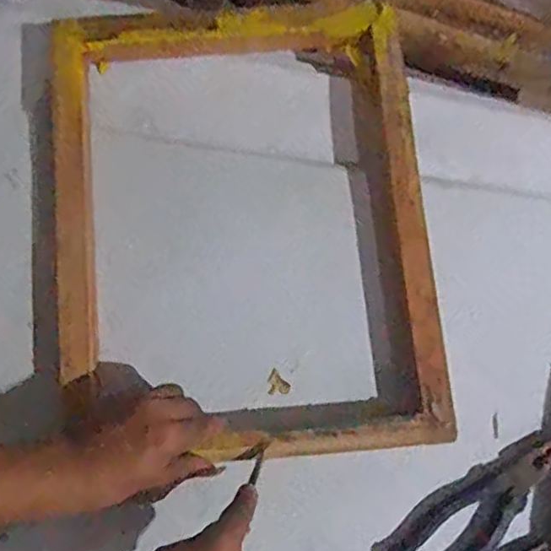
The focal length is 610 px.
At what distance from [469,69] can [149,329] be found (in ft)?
1.449

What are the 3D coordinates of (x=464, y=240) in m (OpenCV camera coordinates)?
(0.195, -0.035, 0.644)

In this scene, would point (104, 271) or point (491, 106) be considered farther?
point (491, 106)

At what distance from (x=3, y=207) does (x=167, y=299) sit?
18.8cm

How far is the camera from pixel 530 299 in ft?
2.056

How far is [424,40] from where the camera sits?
0.674 meters

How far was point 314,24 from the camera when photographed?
25.74 inches

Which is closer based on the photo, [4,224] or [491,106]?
[4,224]

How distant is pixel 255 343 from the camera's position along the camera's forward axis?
61.1 cm

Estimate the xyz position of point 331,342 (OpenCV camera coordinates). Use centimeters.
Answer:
(5.5, 6.7, 61.1)

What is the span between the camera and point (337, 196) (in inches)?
25.36

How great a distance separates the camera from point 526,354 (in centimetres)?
61.1

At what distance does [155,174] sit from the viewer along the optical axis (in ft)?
2.075

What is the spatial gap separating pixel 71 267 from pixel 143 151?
140mm

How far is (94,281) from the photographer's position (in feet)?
1.986

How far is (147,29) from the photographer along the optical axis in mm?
642

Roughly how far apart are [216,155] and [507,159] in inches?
12.14

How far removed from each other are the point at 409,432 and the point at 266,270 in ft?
0.701

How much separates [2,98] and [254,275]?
1.025ft

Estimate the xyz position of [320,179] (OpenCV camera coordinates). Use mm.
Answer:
(46, -99, 645)
